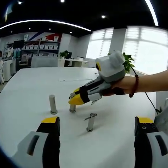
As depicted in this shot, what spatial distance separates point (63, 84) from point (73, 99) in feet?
0.959

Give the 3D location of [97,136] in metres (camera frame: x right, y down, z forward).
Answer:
(0.030, 0.144, 0.163)

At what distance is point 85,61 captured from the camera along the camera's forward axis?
3366mm

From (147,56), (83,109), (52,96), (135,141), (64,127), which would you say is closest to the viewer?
(135,141)

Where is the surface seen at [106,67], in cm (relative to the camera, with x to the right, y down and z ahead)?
(5.5, -4.1, 17.1)

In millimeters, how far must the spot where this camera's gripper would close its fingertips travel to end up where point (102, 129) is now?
111

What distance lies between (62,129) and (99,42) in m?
3.995

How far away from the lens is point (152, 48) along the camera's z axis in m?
1.369

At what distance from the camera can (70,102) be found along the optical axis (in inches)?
8.40

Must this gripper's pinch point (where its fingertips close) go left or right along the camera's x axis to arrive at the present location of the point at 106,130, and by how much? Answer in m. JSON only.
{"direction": "right", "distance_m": 0.041}

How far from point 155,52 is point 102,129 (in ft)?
8.572

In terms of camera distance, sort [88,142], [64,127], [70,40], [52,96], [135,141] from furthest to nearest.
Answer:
1. [70,40]
2. [52,96]
3. [64,127]
4. [88,142]
5. [135,141]

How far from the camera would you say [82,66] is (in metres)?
3.360

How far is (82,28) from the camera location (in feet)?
10.877

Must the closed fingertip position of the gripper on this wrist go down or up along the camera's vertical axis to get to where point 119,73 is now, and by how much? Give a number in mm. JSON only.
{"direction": "up", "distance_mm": 87}

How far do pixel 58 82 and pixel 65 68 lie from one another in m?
0.588

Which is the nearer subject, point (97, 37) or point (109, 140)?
point (109, 140)

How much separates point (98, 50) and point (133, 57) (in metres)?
1.953

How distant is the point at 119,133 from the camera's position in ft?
0.557

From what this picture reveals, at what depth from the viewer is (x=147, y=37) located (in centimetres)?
139.7

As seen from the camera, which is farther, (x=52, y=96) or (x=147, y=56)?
(x=147, y=56)

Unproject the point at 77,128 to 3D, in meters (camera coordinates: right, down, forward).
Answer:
(-0.024, 0.127, 0.185)

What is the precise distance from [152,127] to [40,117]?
0.275m

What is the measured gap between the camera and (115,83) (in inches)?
7.25

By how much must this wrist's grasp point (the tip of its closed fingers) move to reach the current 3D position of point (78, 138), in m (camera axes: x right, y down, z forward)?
(-0.043, 0.079, 0.042)

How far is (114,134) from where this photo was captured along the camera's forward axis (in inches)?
6.58

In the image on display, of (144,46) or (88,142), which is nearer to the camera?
(88,142)
